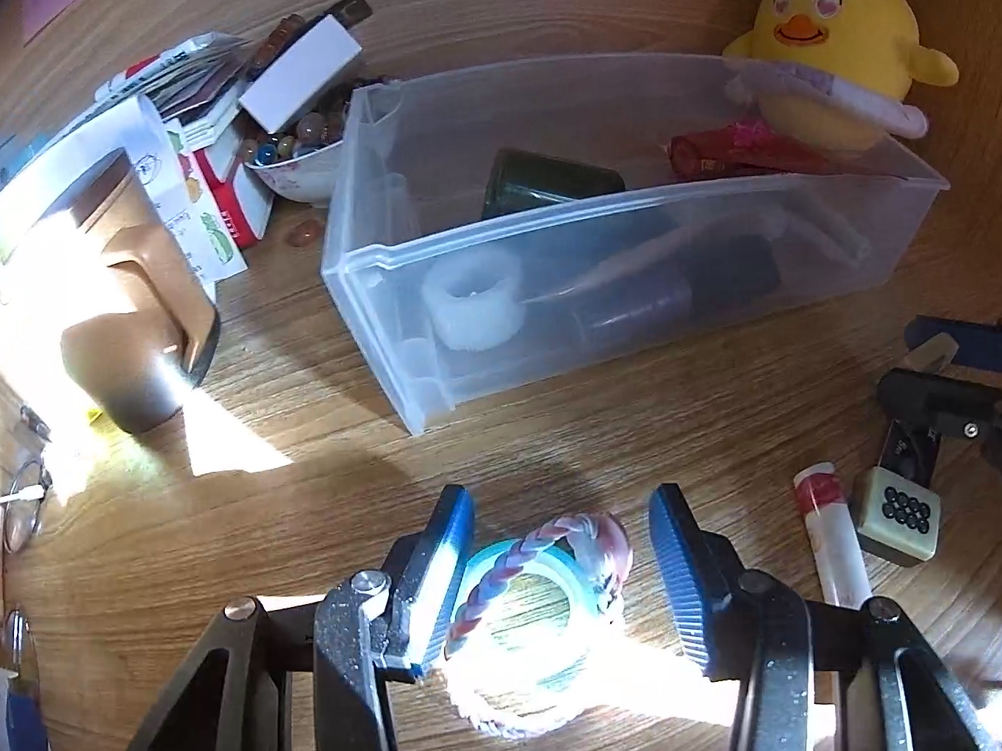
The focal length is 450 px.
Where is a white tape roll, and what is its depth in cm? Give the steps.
Position in the image: (471, 289)
Endpoints: (428, 311), (520, 289)
Apparent size = sqrt((520 - 428)**2 + (311 - 289)**2) = 95 px
Actual size ~ 2.6 cm
Depth = focal length * actual size / apparent size = 450 * 2.6 / 95 = 12.3 cm
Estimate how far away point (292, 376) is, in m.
0.173
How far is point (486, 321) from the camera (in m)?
0.130
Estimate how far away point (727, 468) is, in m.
0.147
